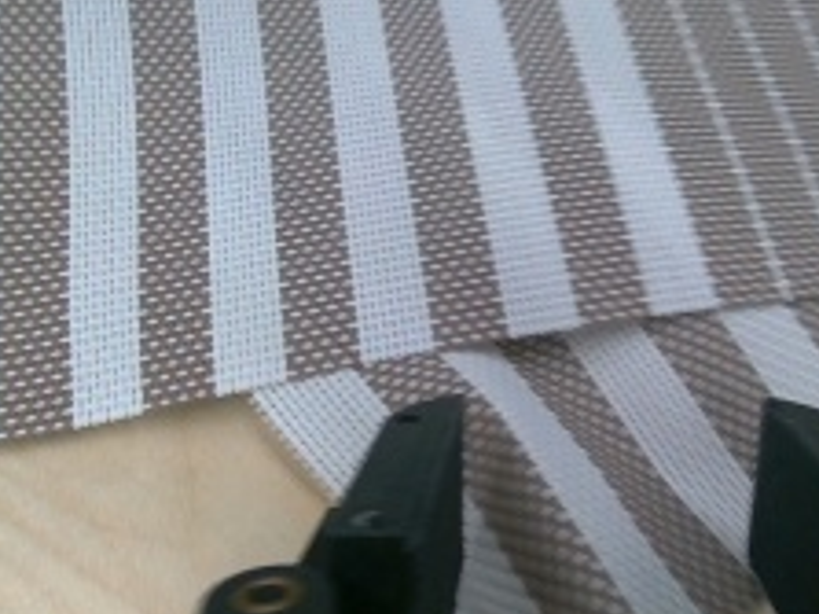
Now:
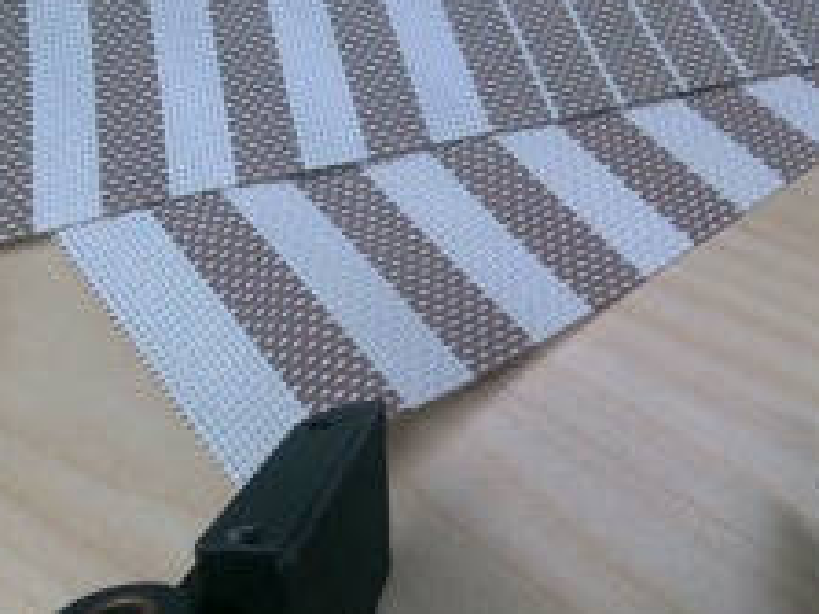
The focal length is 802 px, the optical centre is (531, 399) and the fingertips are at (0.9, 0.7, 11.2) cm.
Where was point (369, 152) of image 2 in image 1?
[582, 320]
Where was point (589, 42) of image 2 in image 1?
out of view
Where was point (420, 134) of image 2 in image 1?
[639, 302]
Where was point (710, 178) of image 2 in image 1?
out of view
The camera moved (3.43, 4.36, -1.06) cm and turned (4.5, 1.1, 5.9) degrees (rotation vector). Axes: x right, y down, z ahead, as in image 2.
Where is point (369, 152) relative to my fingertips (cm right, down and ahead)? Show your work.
Same point in image 1: (582, 320)
Lens distortion: small
With the camera's turn undone = (582, 320) rotated by (-4.5, -1.1, -5.9) degrees = (561, 379)
Disparity in y = 379 - 152 = 227 px
Pixels from centre = 379 - 399 = -20 px
Depth = (focal length × move down - pixels from centre × move ahead) / disparity = (802 × 4.36 - (-20) × (-1.06)) / 227 = (3496.72 - 21.2) / 227 = 3475.52 / 227 = 15.3 cm
Right of the camera = (x - centre x) × depth / focal length = (369 - 531) × 15.3 / 802 = -3.1 cm
Down from the camera = (y - centre y) × depth / focal length = (152 - 399) × 15.3 / 802 = -4.7 cm
Offset = (right, down, depth) - fingertips = (-3.1, -4.7, 15.3) - (0.9, 0.7, 11.2) = (-4.0, -5.4, 4.1) cm
Between the fingers? no
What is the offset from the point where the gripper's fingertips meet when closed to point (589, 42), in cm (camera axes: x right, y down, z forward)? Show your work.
Same point in image 1: out of view, so can't triangulate
Estimated depth ≈ 16.0 cm
Right of the camera = (x - centre x) × depth / focal length = (589 - 531) × 16.0 / 802 = 1.2 cm
Down from the camera = (y - centre y) × depth / focal length = (42 - 399) × 16.0 / 802 = -7.1 cm
Offset = (right, down, depth) - fingertips = (1.2, -7.1, 16.0) - (0.9, 0.7, 11.2) = (0.3, -7.8, 4.8) cm
Between the fingers? no
